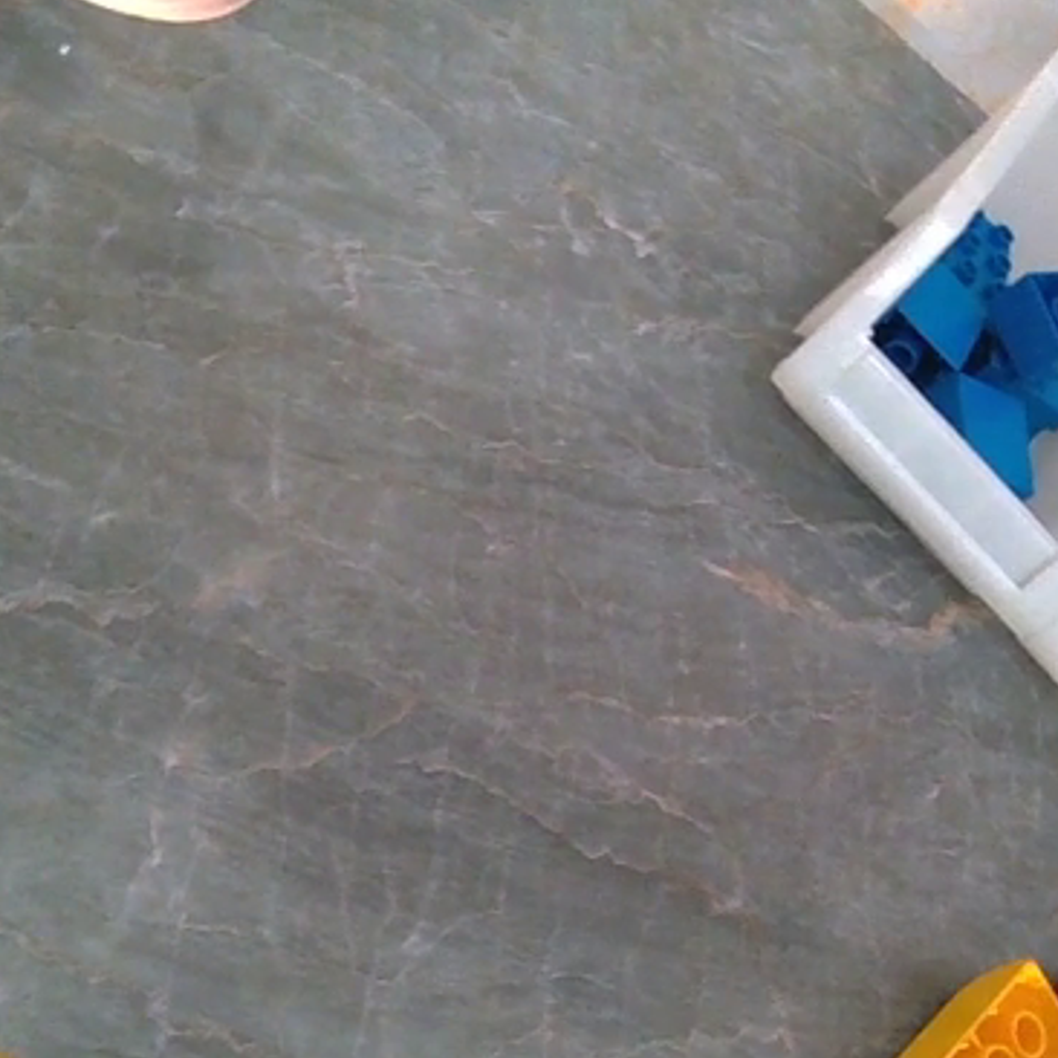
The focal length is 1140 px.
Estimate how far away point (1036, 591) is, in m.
0.362
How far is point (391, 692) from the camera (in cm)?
28.4
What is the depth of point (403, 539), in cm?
29.9
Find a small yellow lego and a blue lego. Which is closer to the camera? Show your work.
Small yellow lego: pixel (995, 1056), depth ~ 32.0 cm
Blue lego: pixel (987, 414), depth ~ 38.4 cm
Compare the depths: 32.0 < 38.4
Closer to the camera: small yellow lego
